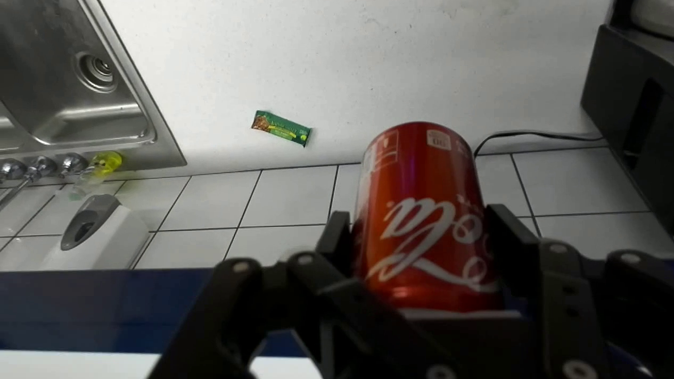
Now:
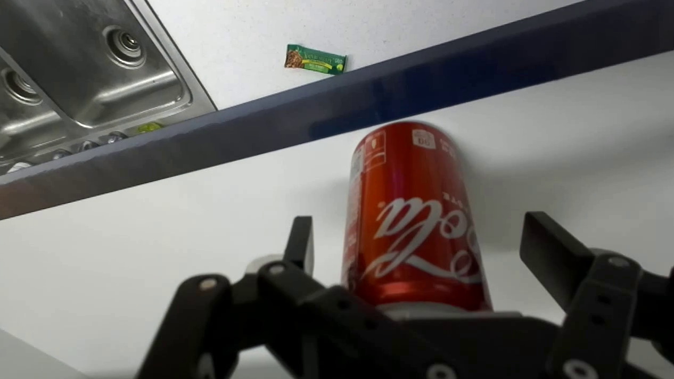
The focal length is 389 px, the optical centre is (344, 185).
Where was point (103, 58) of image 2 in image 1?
[72, 78]
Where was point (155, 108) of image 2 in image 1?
[117, 138]
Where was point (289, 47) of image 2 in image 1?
[258, 112]
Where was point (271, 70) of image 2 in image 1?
[238, 127]
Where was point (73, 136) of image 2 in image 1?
[27, 149]
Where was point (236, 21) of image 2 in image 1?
[210, 80]
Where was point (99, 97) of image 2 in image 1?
[62, 113]
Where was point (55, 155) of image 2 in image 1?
[5, 165]
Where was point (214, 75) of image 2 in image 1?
[181, 121]
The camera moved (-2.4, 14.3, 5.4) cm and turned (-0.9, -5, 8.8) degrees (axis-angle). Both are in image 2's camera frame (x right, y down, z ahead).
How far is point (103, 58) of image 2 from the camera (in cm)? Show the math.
Match in image 1: (72, 78)
Lens distortion: small
With the camera's turn undone = (72, 78) rotated by (0.9, 5, -8.8) degrees = (106, 116)
Disparity in y = 116 - 58 = 58 px
Pixels from centre = 116 - 185 = -69 px
Depth = (focal length * move down - pixels from centre * move ahead) / disparity = (389 * 14.3 - (-69) * 5.4) / 58 = (5562.7 - (-372.6)) / 58 = 5935.3 / 58 = 102.3 cm
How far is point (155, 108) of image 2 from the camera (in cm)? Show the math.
Match in image 1: (117, 138)
Lens distortion: small
With the camera's turn undone = (117, 138) rotated by (0.9, 5, -8.8) degrees = (155, 165)
Disparity in y = 165 - 108 = 57 px
Pixels from centre = 165 - 185 = -20 px
Depth = (focal length * move down - pixels from centre * move ahead) / disparity = (389 * 14.3 - (-20) * 5.4) / 57 = (5562.7 - (-108)) / 57 = 5670.7 / 57 = 99.5 cm
